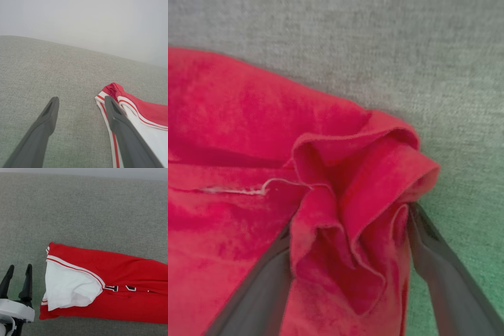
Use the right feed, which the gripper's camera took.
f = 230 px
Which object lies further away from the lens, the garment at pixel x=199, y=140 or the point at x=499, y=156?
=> the garment at pixel x=199, y=140
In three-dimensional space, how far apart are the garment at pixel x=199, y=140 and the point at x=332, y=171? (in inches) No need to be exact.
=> 2 inches
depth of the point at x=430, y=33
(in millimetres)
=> 76 millimetres
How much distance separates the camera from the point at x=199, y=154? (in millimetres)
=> 107 millimetres
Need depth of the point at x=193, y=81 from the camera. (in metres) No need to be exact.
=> 0.10 metres
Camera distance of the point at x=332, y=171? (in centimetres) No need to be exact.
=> 9 centimetres
